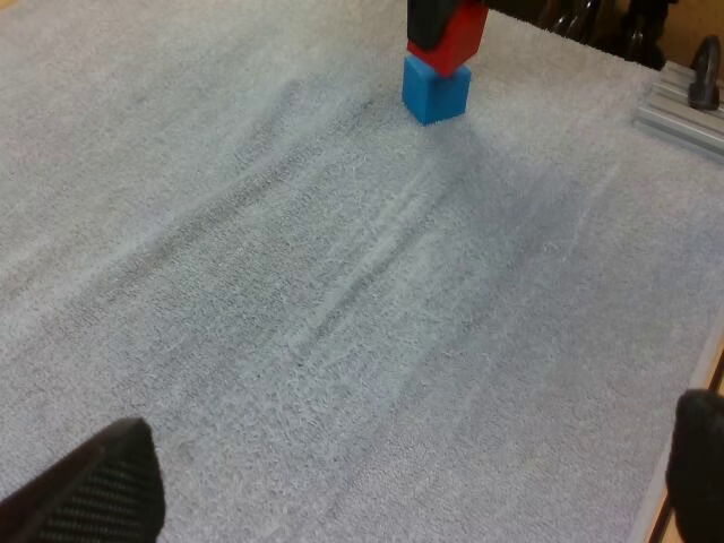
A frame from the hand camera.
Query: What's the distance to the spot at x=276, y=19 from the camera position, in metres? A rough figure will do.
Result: It's roughly 0.64 metres from the lens.
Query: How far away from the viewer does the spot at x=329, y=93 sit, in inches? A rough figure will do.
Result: Roughly 23 inches from the viewpoint.
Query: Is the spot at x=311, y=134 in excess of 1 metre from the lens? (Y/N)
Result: N
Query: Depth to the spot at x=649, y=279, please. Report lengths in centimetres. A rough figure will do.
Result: That's 47 centimetres.
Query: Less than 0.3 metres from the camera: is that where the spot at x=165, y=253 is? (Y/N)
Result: N
